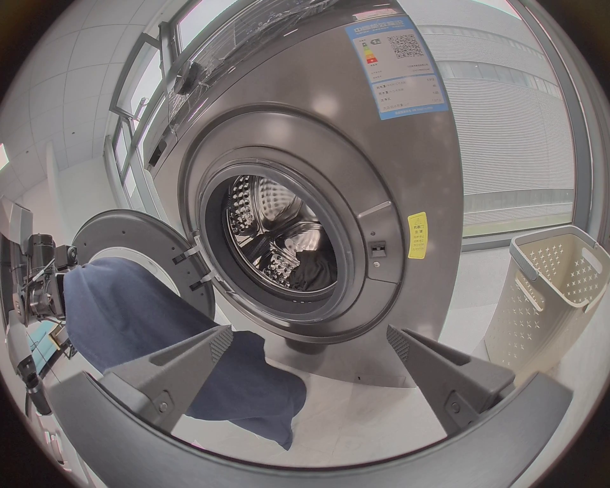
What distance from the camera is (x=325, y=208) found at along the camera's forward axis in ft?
0.637

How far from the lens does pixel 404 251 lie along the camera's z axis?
0.174 m

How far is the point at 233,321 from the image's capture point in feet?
1.603

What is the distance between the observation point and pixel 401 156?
0.436ft

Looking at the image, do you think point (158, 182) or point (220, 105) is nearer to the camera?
point (220, 105)

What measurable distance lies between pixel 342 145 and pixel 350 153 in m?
0.011

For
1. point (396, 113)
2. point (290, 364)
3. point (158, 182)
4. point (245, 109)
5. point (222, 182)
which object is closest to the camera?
point (396, 113)

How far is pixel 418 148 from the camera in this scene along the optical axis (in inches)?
4.82

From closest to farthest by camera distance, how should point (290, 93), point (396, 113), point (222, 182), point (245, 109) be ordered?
1. point (396, 113)
2. point (290, 93)
3. point (245, 109)
4. point (222, 182)

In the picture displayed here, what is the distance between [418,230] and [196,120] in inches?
13.72

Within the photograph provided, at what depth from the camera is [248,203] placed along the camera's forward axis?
1.937 feet

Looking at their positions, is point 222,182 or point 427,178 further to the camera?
point 222,182

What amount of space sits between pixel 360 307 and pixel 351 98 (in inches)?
10.72

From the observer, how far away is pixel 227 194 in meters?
0.312

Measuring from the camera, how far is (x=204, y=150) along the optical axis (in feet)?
0.737

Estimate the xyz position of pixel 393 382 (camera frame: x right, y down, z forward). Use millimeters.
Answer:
(229, 366, 321)

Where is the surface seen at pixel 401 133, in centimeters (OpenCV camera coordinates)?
(8.9, -10.3, 12.3)

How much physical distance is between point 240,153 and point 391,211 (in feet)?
0.686

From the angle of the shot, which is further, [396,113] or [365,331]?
[365,331]

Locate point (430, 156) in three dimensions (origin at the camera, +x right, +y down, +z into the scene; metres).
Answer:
(0.117, -0.083, 0.121)

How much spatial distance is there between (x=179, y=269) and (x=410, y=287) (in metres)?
0.446

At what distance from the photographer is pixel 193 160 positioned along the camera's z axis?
9.53 inches

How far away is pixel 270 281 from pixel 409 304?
1.092 feet
